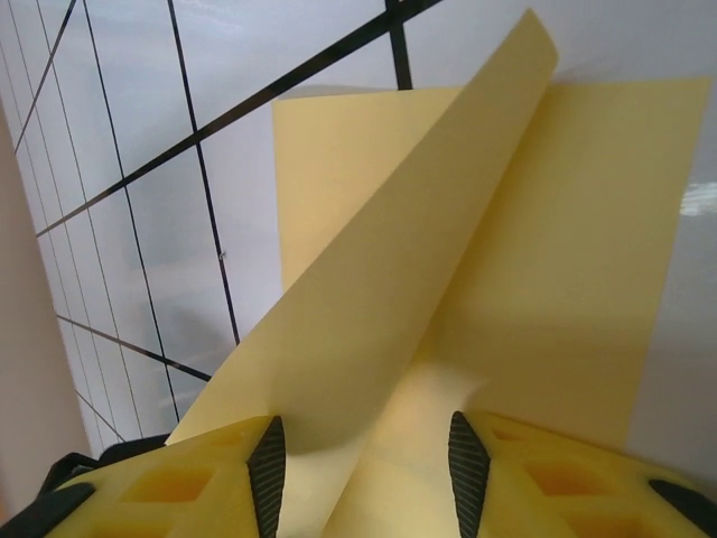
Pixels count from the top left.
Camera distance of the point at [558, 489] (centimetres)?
7.1 centimetres.
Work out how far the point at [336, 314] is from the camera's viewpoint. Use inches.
3.3 inches.
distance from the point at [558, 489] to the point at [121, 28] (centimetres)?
23.2 centimetres.
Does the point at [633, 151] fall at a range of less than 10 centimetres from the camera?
Yep.
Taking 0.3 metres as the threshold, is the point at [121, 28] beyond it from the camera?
Nope.
